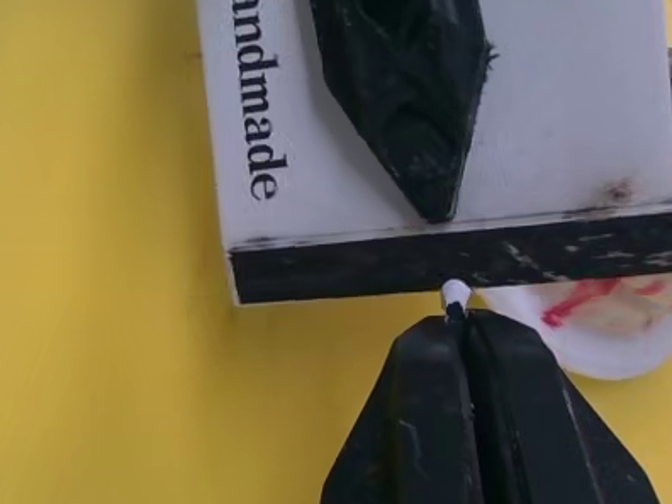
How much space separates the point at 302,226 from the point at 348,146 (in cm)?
1.7

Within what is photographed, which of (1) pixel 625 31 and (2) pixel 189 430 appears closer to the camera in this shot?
(1) pixel 625 31

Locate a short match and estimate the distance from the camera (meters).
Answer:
(453, 297), 0.108 meters

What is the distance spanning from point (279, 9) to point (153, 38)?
9.0 cm

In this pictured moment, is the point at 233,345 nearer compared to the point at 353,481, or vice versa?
the point at 353,481

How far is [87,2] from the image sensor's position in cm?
20.0

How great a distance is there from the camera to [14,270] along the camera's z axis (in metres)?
0.166

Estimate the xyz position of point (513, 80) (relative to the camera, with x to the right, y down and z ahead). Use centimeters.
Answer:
(3.1, -3.0, 11.2)

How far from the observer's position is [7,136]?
17.7cm

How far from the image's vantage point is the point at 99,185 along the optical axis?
7.12 inches

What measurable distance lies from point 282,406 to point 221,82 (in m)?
0.088

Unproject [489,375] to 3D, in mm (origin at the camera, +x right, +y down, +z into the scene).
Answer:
(18, 14, 75)

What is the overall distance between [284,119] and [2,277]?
0.084 metres

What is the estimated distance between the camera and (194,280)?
18.1 centimetres

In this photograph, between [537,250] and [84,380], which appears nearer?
[537,250]

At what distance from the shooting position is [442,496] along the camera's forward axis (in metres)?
0.061

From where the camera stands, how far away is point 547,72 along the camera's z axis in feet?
0.362

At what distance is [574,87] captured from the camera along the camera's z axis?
0.360ft
